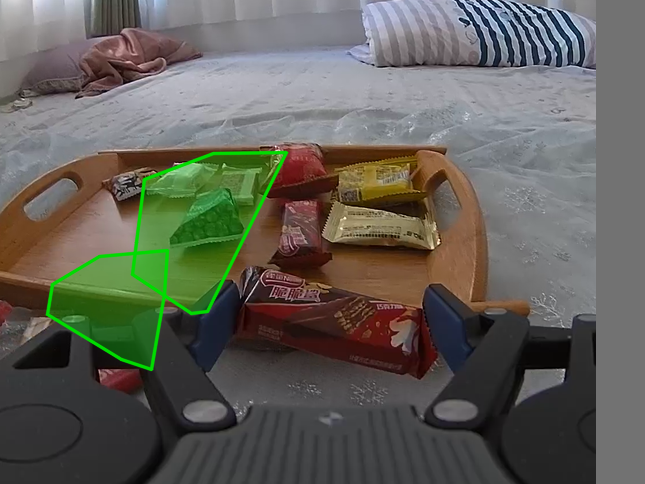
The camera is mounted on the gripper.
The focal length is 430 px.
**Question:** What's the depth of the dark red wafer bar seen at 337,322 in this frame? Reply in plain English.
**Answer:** 13.2 centimeters from the camera.

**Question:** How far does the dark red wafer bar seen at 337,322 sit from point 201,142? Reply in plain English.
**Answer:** roughly 41.7 centimeters

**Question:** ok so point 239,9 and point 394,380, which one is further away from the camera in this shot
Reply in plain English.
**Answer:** Point 239,9 lies farther out.

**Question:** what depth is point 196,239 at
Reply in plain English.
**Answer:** It's 28.7 centimeters away.

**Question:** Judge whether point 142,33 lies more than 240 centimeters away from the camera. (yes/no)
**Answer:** no

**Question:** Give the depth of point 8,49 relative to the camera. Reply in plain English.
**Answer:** The depth is 106.4 centimeters.

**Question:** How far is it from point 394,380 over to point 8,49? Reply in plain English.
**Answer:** I'd say 148.5 centimeters.

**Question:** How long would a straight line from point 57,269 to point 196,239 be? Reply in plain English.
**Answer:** 10.8 centimeters

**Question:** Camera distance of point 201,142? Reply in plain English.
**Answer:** That's 50.2 centimeters.

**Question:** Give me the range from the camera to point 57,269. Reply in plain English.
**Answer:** Estimated at 27.5 centimeters.

